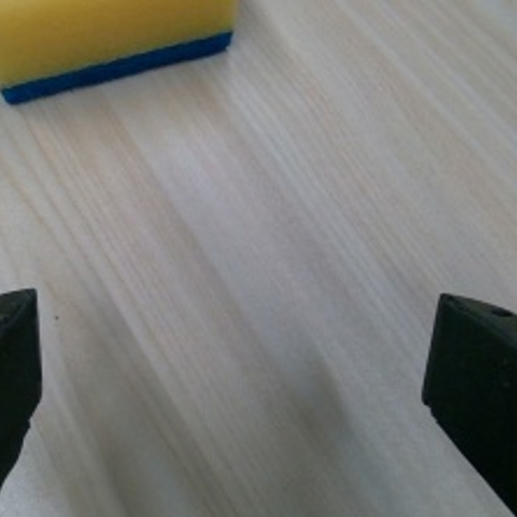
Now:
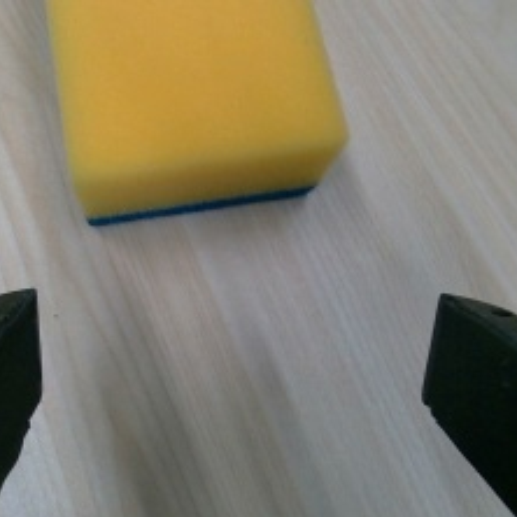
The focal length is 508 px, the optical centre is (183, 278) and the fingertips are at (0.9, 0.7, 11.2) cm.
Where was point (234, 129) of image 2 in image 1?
out of view
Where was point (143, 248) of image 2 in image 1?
[73, 133]
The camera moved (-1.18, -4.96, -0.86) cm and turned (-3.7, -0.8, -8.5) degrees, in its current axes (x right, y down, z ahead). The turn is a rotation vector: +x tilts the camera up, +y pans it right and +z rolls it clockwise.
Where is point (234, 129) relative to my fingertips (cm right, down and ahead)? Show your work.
Match in image 1: out of view, so can't triangulate
Estimated depth ≈ 12.4 cm
Right of the camera = (x - centre x) * depth / focal length = (234 - 183) * 12.4 / 508 = 1.2 cm
Down from the camera = (y - centre y) * depth / focal length = (129 - 278) * 12.4 / 508 = -3.6 cm
From the fingertips = (right, down, depth) - fingertips = (1.2, -3.6, 12.4) - (0.9, 0.7, 11.2) = (0.3, -4.3, 1.2) cm
If I closed now, would that point be between the fingertips? no
